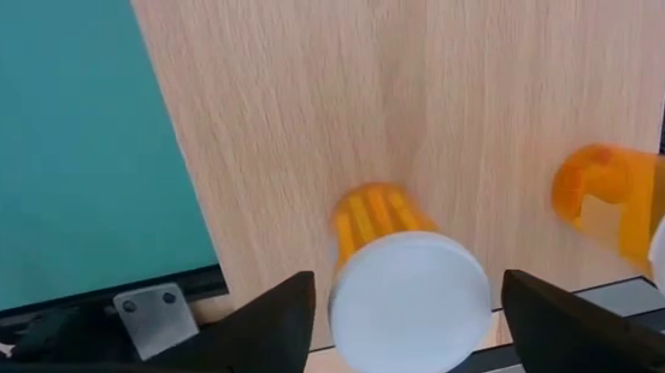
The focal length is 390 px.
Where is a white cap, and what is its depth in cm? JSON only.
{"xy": [410, 306], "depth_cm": 9.8}
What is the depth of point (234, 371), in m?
0.059
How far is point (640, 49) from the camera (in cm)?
14.8
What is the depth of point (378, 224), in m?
0.120
